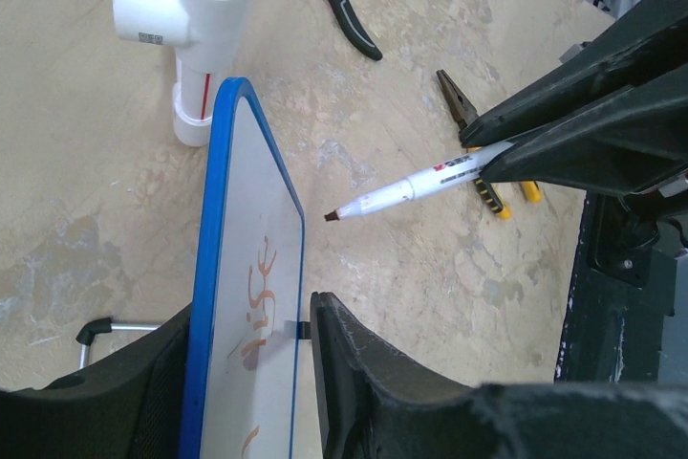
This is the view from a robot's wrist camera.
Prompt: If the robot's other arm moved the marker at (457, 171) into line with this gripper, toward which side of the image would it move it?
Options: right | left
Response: left

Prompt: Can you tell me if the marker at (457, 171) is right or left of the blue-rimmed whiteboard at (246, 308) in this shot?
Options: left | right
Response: right

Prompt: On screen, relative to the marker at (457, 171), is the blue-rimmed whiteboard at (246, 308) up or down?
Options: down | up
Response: down

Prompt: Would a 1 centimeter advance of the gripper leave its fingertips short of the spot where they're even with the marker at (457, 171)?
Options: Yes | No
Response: Yes

